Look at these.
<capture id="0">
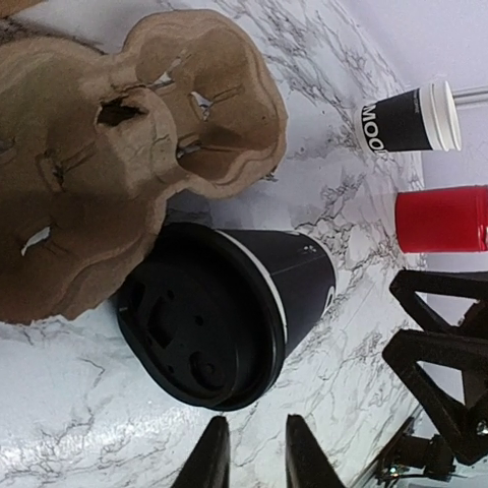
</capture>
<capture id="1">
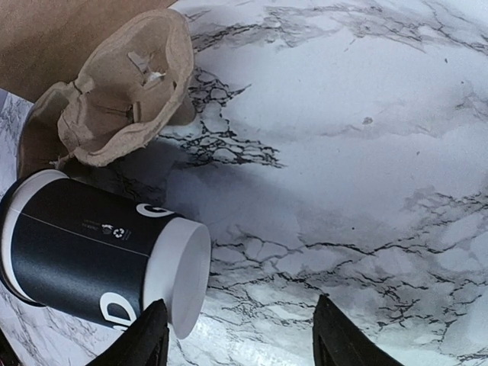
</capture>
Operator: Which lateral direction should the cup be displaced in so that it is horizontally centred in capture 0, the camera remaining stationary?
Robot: left
